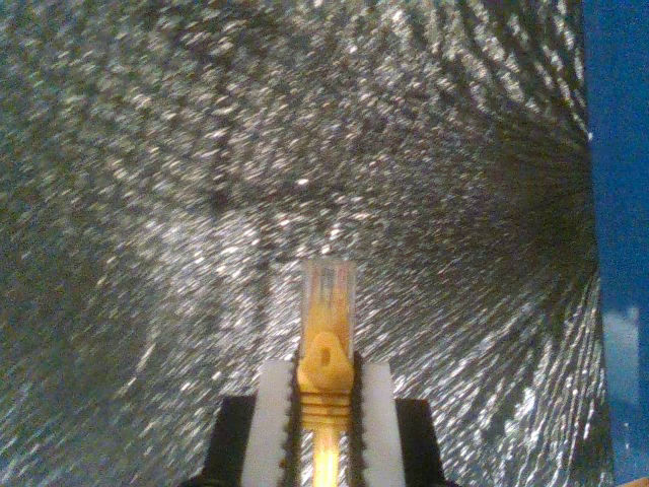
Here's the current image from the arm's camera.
Need depth of the spot at <445, 323> from the camera. I need it in cm.
Answer: 26.9 cm.
What is the distance between the camera and the spot at <127, 317> (cm)?
Answer: 23.7 cm.
depth from camera for the spot at <84, 230>
I need it in cm.
Answer: 22.1 cm.
